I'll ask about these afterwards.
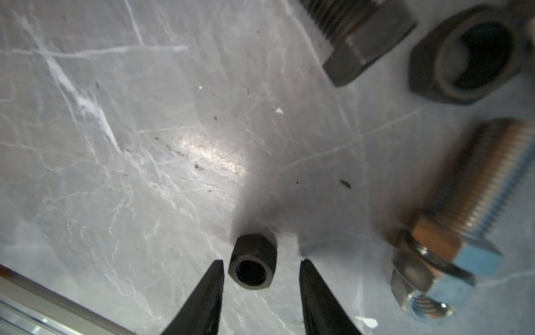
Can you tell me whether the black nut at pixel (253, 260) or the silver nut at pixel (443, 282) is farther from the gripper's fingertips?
The silver nut.
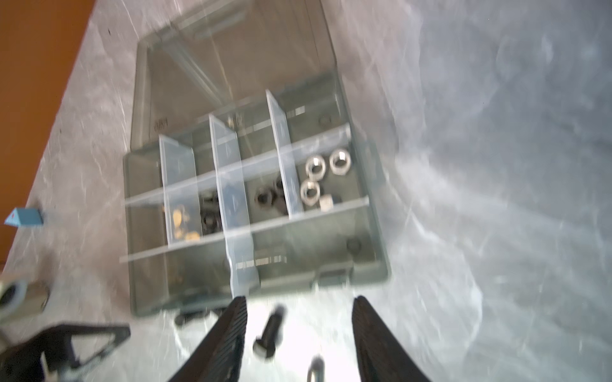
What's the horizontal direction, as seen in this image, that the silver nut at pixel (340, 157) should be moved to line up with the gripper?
Left.
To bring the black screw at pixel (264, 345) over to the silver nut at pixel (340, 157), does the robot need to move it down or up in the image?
Up.
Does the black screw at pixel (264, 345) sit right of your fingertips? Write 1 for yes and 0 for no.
0
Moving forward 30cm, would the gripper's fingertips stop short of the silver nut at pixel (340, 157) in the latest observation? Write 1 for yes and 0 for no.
0
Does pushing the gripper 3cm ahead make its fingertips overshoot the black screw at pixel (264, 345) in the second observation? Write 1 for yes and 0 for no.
0
